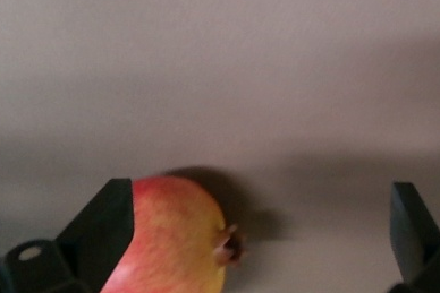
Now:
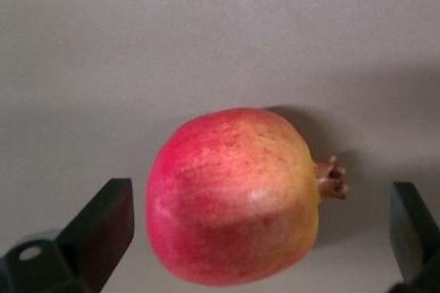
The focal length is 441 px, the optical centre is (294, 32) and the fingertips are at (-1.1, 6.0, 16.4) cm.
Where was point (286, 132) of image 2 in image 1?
[185, 207]
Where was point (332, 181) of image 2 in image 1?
[228, 251]
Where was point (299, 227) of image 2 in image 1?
out of view
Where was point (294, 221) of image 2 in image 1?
out of view
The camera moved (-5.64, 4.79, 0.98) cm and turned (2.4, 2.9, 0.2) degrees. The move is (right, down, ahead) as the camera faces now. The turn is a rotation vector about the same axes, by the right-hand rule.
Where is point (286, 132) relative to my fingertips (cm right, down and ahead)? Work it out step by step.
In image 1: (185, 207)
Lens distortion: small
Without the rotation = (185, 207) rotated by (-2.4, -2.9, -0.2) degrees = (159, 232)
Parallax in x = 159 − 286 = -127 px
Pixels from centre = 159 − 294 = -135 px
Depth = (focal length × move right − pixels from centre × move ahead) / parallax = (441 × (-5.64) − (-135) × 0.98) / (-127) = (-2487.24 − (-132.3)) / (-127) = -2354.94 / (-127) = 18.5 cm
Right of the camera = (x − centre x) × depth / focal length = (286 − 294) × 18.5 / 441 = -0.3 cm
Down from the camera = (y − centre y) × depth / focal length = (132 − 32) × 18.5 / 441 = 4.2 cm
Offset = (right, down, depth) − fingertips = (-0.3, 4.2, 18.5) − (-1.1, 6.0, 16.4) = (0.8, -1.8, 2.1) cm
Between the fingers? no
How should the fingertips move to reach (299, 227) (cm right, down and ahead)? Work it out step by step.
In image 1: out of view, so can't triangulate
Estimated depth ≈ 18.1 cm
Right of the camera = (x − centre x) × depth / focal length = (299 − 294) × 18.1 / 441 = 0.2 cm
Down from the camera = (y − centre y) × depth / focal length = (227 − 32) × 18.1 / 441 = 8.0 cm
Offset = (right, down, depth) − fingertips = (0.2, 8.0, 18.1) − (-1.1, 6.0, 16.4) = (1.3, 2.0, 1.7) cm
Between the fingers? no
